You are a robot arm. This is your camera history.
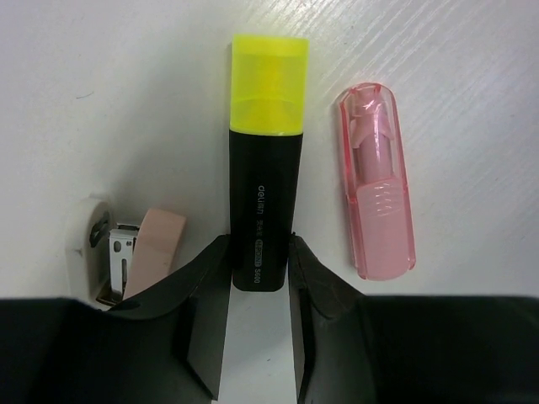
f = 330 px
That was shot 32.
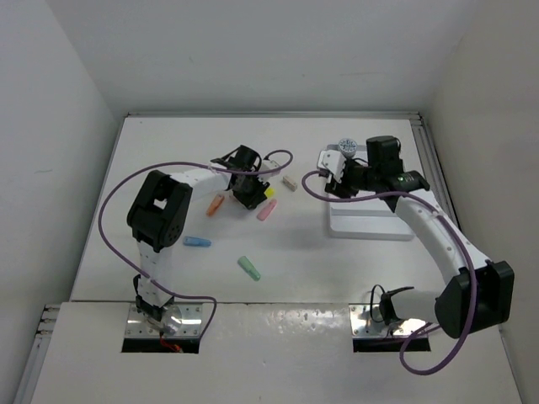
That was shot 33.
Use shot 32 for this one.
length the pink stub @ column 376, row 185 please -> around 85 mm
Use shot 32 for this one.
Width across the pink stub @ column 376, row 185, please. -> around 24 mm
